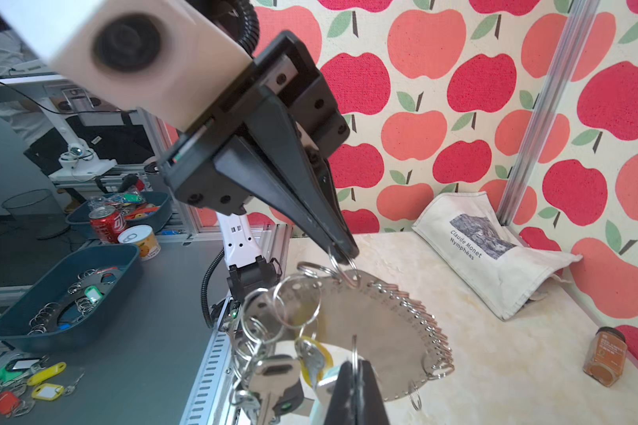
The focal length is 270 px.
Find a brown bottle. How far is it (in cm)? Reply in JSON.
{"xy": [606, 354], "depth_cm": 48.6}
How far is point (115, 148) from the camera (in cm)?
111.8
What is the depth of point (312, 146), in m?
0.162
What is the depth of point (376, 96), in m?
0.683
